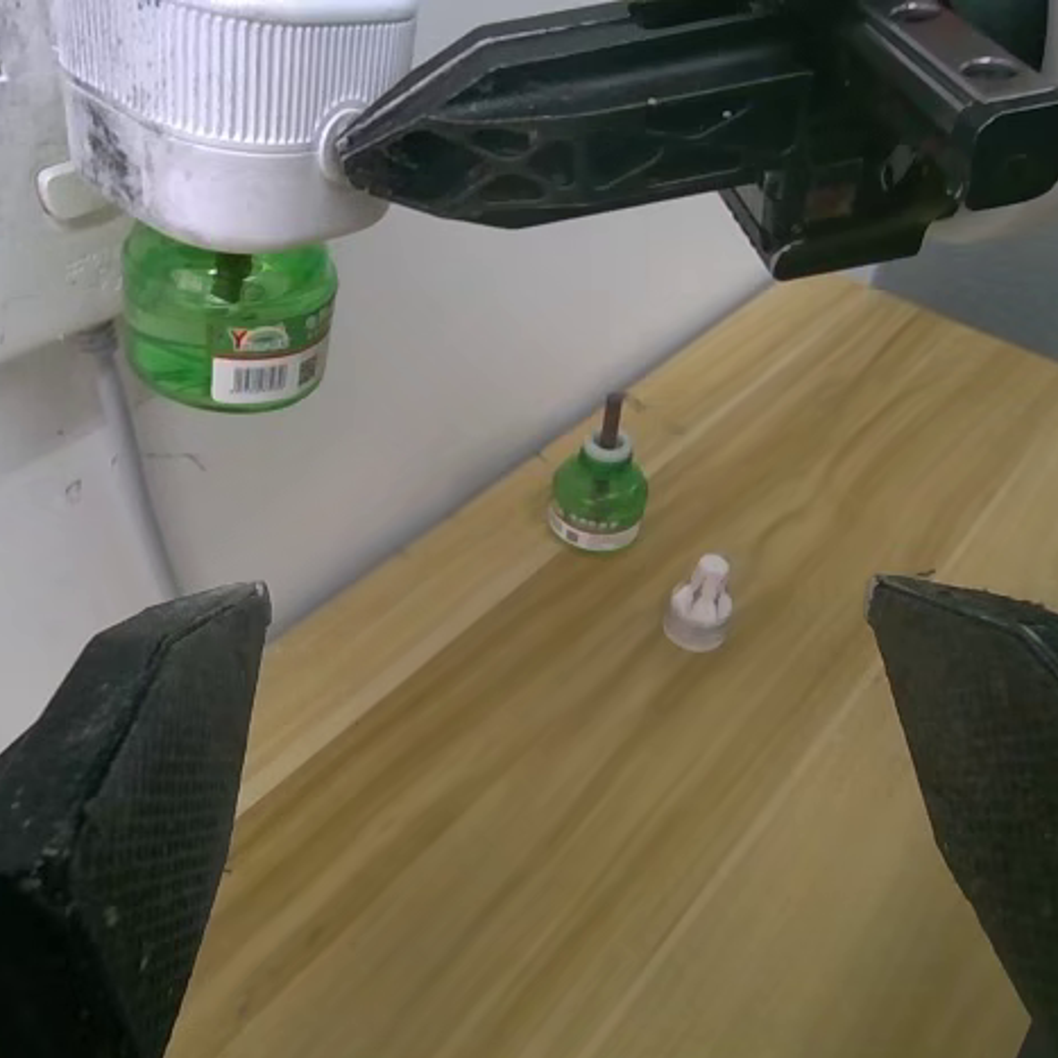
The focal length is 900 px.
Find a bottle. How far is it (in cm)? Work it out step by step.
Pixel: (225, 327)
Endpoints: (125, 311), (327, 334)
Span in pixels = sqrt((327 - 125)^2 + (334 - 311)^2) = 203 px
Real span: about 4.0 cm
Depth = focal length * real span / span in pixels = 900 * 4.0 / 203 = 17.7 cm
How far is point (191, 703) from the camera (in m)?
0.077
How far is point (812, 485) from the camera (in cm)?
44.4
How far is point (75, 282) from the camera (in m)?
0.211
